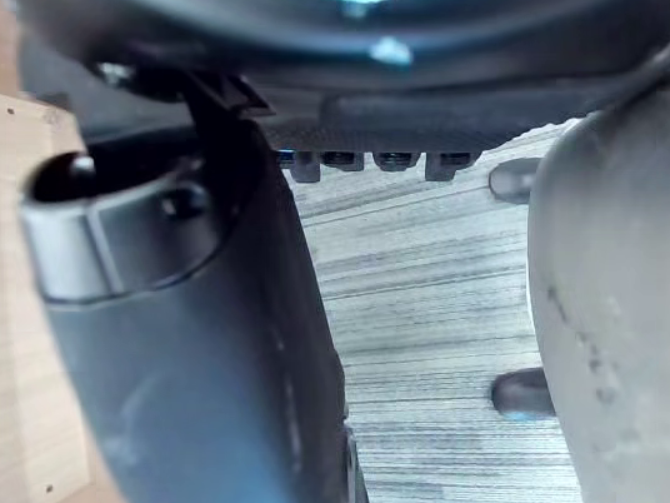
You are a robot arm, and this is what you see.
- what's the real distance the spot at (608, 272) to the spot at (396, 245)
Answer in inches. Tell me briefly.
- Around 22.8 in.
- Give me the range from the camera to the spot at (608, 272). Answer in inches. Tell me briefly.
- Depth: 3.5 in.
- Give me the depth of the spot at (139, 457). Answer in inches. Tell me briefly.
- 2.6 in from the camera.
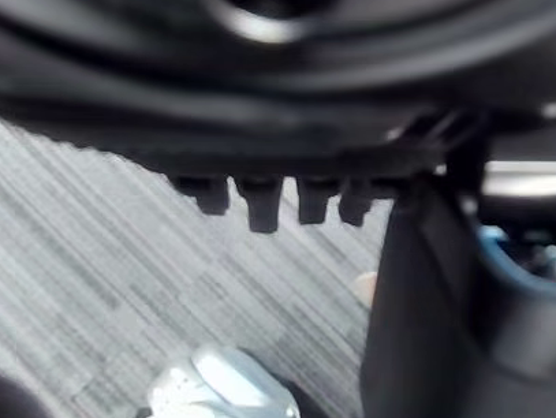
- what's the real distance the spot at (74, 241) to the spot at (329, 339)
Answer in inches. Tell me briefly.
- Around 16.5 in.
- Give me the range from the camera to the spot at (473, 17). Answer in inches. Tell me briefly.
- Depth: 1.8 in.
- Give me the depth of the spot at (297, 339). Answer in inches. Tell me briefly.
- 24.7 in from the camera.
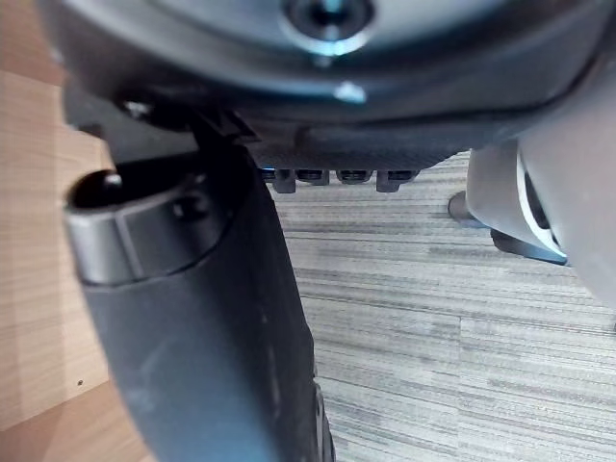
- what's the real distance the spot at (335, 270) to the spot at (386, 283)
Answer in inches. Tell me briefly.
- Around 4.8 in.
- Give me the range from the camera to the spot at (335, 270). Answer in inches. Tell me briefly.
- Depth: 27.1 in.
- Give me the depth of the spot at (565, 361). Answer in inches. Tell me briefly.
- 20.3 in from the camera.
